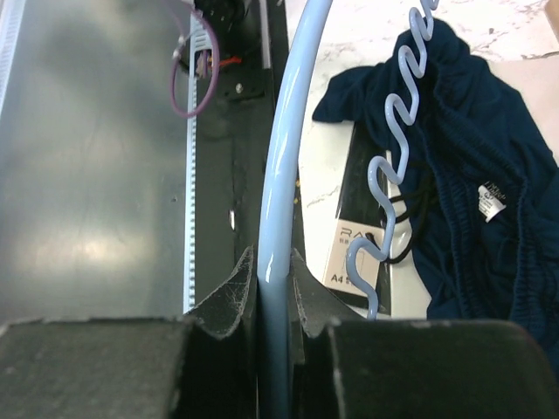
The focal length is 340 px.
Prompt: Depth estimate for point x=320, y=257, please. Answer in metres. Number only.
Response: 0.410

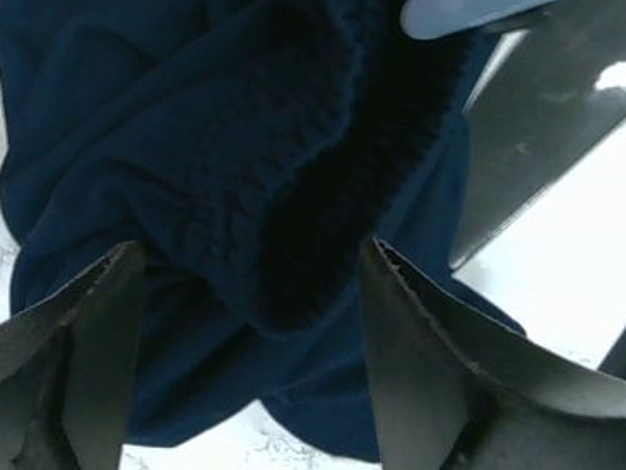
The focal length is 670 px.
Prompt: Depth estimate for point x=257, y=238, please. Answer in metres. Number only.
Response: 0.152

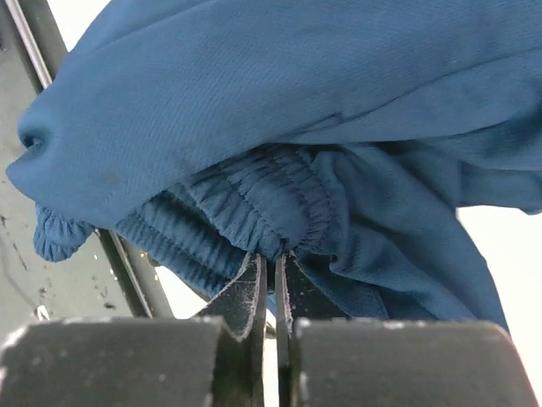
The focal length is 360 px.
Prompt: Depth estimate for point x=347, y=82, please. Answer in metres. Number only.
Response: 0.113

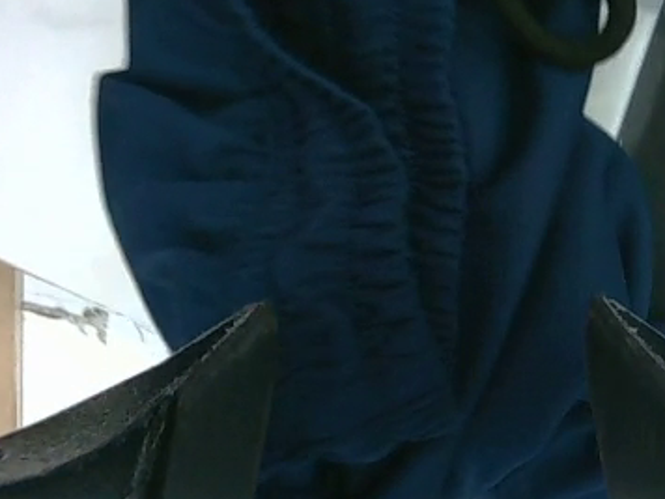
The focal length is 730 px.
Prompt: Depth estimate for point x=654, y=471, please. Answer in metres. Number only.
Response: 0.098

